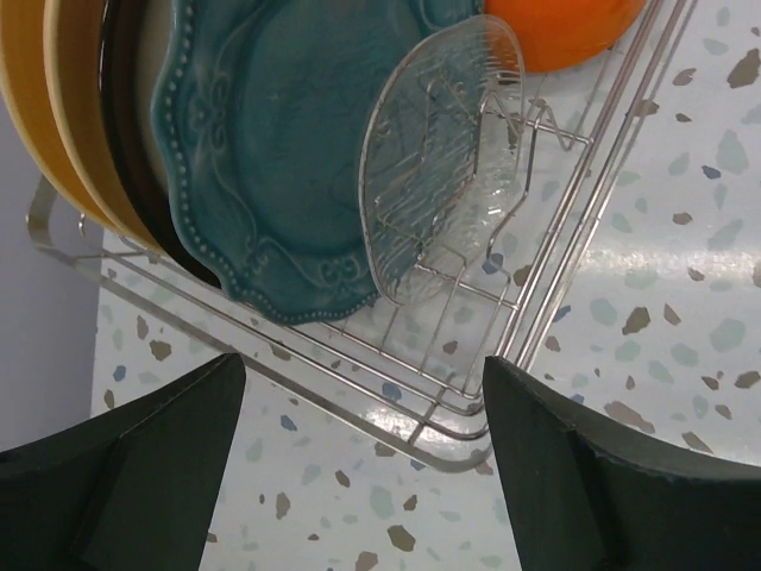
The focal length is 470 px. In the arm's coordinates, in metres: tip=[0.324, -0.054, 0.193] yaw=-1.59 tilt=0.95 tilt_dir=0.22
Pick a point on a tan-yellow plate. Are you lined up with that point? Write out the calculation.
Tan-yellow plate: pixel (73, 20)
Going straight down, the gripper lands at: (452, 341)
Error right in the picture ≈ -0.097 m
Error up in the picture ≈ 0.117 m
Picture right, in the arm's axes = (cos(yaw), sin(yaw)) = (cos(-1.59), sin(-1.59)) = (-0.019, -1.000)
Picture up, in the arm's axes = (-sin(yaw), cos(yaw)) = (1.000, -0.019)
Move = error right · picture right + error up · picture up = -0.097 · (-0.019, -1.000) + 0.117 · (1.000, -0.019) = (0.119, 0.095) m
Target = tip + move = (0.324, -0.054) + (0.119, 0.095) = (0.443, 0.041) m
Distance to move = √(0.119² + 0.095²) = 0.152 m
Lined up (within 0.02 m)? 0.152 ≥ 0.02, so no
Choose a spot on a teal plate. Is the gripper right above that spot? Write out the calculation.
Teal plate: pixel (270, 83)
Going straight down, the gripper lands at: (452, 341)
Error right in the picture ≈ -0.047 m
Error up in the picture ≈ 0.109 m
Picture right, in the arm's axes = (cos(yaw), sin(yaw)) = (cos(-1.59), sin(-1.59)) = (-0.019, -1.000)
Picture up, in the arm's axes = (-sin(yaw), cos(yaw)) = (1.000, -0.019)
Move = error right · picture right + error up · picture up = -0.047 · (-0.019, -1.000) + 0.109 · (1.000, -0.019) = (0.110, 0.045) m
Target = tip + move = (0.324, -0.054) + (0.110, 0.045) = (0.434, -0.009) m
Distance to move = √(0.110² + 0.045²) = 0.119 m
Lined up (within 0.02 m)? 0.119 ≥ 0.02, so no
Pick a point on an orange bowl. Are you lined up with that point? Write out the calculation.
Orange bowl: pixel (561, 32)
Going straight down, the gripper lands at: (452, 341)
Error right in the picture ≈ 0.072 m
Error up in the picture ≈ 0.173 m
Picture right, in the arm's axes = (cos(yaw), sin(yaw)) = (cos(-1.59), sin(-1.59)) = (-0.019, -1.000)
Picture up, in the arm's axes = (-sin(yaw), cos(yaw)) = (1.000, -0.019)
Move = error right · picture right + error up · picture up = 0.072 · (-0.019, -1.000) + 0.173 · (1.000, -0.019) = (0.172, -0.075) m
Target = tip + move = (0.324, -0.054) + (0.172, -0.075) = (0.496, -0.129) m
Distance to move = √(0.172² + (-0.075)²) = 0.188 m
Lined up (within 0.02 m)? 0.188 ≥ 0.02, so no
